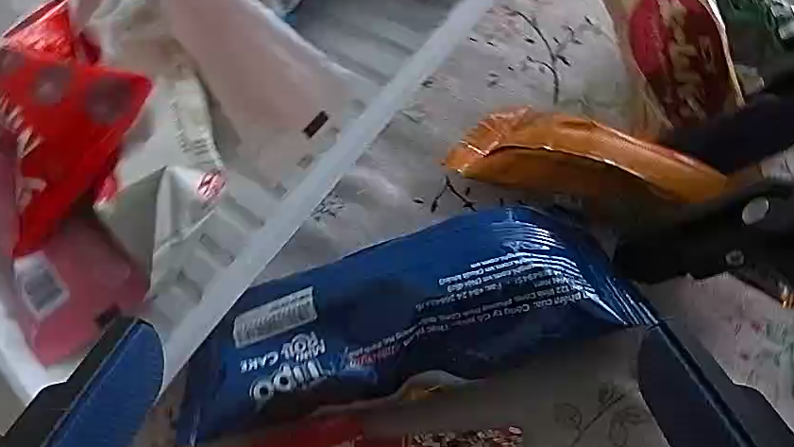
From this photo, how wide is the blue roll-cake packet at pixel (472,293)?
1. 3.6 centimetres
2. 1.3 centimetres
3. 2.2 centimetres
4. 6.1 centimetres
1
The tray at pixel (382,28) and the blue roll-cake packet at pixel (472,293): which is further from the camera?
1. the blue roll-cake packet
2. the tray
2
Checking: how far is the orange packet at pixel (519,147) from my camera right now?
1. 6.1 centimetres
2. 3.7 centimetres
3. 10.2 centimetres
4. 16.9 centimetres
4
